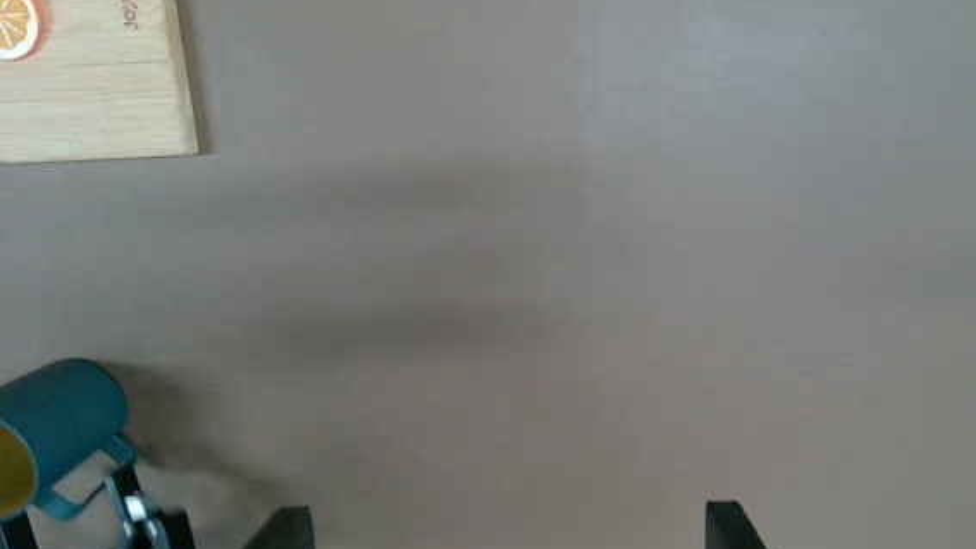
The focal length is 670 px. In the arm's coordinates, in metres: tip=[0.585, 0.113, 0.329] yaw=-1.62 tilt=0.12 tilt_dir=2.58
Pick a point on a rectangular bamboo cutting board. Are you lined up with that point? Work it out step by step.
Rectangular bamboo cutting board: pixel (100, 88)
Where the gripper would land: (561, 257)
Offset right in the image: about -0.309 m
Offset up in the image: about 0.124 m
Image right, in the arm's axes = (cos(yaw), sin(yaw)) = (cos(-1.62), sin(-1.62)) = (-0.049, -0.999)
Image up, in the arm's axes = (-sin(yaw), cos(yaw)) = (0.999, -0.049)
Move = offset right * image right + offset up * image up = -0.309 * (-0.049, -0.999) + 0.124 * (0.999, -0.049) = (0.139, 0.303) m
Target = tip + move = (0.585, 0.113) + (0.139, 0.303) = (0.724, 0.416) m
Distance to move = sqrt(0.139^2 + 0.303^2) = 0.333 m
Lined up (within 0.02 m)? 0.333 >= 0.02, so no
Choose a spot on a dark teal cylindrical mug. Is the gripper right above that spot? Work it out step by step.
Dark teal cylindrical mug: pixel (62, 412)
Where the gripper would land: (561, 257)
Offset right in the image: about -0.346 m
Offset up in the image: about -0.094 m
Image right, in the arm's axes = (cos(yaw), sin(yaw)) = (cos(-1.62), sin(-1.62)) = (-0.049, -0.999)
Image up, in the arm's axes = (-sin(yaw), cos(yaw)) = (0.999, -0.049)
Move = offset right * image right + offset up * image up = -0.346 * (-0.049, -0.999) + (-0.094) * (0.999, -0.049) = (-0.077, 0.350) m
Target = tip + move = (0.585, 0.113) + (-0.077, 0.350) = (0.508, 0.463) m
Distance to move = sqrt((-0.077)^2 + 0.350^2) = 0.358 m
Lined up (within 0.02 m)? 0.358 >= 0.02, so no
